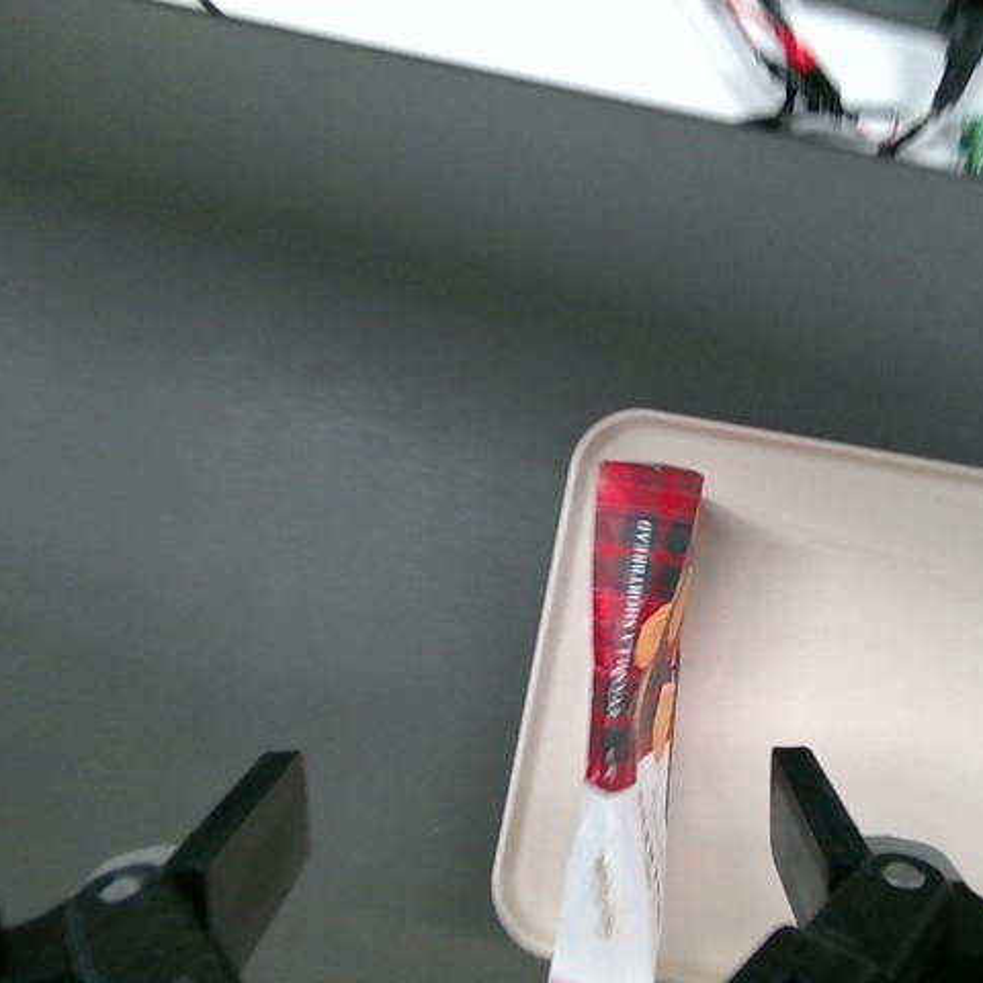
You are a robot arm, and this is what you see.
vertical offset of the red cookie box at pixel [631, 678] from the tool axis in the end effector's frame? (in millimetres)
Down: 33 millimetres
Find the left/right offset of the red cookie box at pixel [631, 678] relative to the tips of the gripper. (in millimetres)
Right: 27 millimetres
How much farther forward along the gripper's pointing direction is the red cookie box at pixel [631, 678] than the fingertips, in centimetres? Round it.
About 12 centimetres
